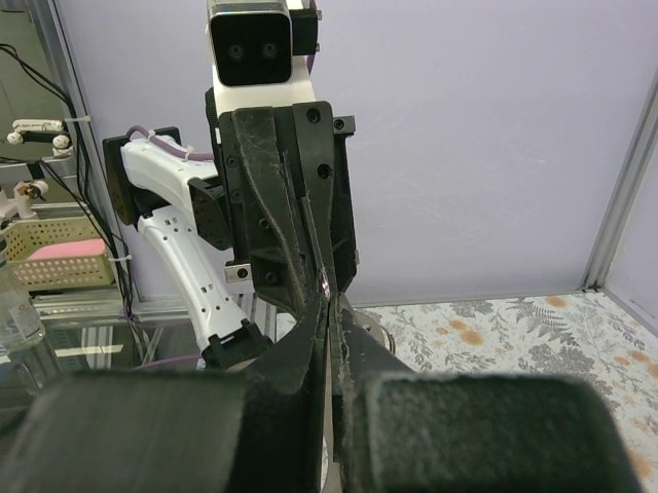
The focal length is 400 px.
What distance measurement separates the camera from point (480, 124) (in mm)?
733

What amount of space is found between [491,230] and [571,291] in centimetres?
25.8

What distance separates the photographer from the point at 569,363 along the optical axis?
2.231 ft

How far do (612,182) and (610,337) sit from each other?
0.316 meters

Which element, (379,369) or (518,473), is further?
(379,369)

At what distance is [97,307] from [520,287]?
92.7 cm

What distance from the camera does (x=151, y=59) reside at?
0.630 meters

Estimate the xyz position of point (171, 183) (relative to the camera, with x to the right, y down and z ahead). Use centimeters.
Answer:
(-16.6, -7.0, 41.3)

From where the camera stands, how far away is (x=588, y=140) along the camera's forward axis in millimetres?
765

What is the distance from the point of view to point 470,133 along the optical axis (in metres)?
0.739

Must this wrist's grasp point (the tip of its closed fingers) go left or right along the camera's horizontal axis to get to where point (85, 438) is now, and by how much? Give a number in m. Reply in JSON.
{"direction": "left", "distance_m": 0.019}

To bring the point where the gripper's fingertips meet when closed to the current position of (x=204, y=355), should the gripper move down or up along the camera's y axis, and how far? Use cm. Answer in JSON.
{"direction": "down", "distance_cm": 11.5}

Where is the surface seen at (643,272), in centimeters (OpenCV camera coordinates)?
(62.7, 4.4, 80.3)

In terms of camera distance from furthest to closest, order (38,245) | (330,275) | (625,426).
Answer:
(38,245), (625,426), (330,275)

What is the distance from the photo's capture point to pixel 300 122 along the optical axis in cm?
20.6

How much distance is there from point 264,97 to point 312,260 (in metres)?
0.107

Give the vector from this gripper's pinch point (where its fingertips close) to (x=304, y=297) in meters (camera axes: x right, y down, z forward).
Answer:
(-0.010, 0.000, 0.012)

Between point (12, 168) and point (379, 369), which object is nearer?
point (379, 369)

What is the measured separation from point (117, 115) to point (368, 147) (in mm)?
432

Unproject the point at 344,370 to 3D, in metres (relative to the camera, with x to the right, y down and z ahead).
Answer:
(0.002, 0.024, 0.080)

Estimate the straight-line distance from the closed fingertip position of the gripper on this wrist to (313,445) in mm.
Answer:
92

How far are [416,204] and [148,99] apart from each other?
0.517 metres

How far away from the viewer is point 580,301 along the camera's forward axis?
83.4 cm

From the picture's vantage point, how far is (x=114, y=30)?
60.5 centimetres

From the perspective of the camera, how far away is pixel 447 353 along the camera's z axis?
703mm

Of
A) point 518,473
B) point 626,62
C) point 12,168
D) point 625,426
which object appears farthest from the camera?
point 626,62

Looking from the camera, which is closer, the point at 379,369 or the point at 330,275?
the point at 379,369
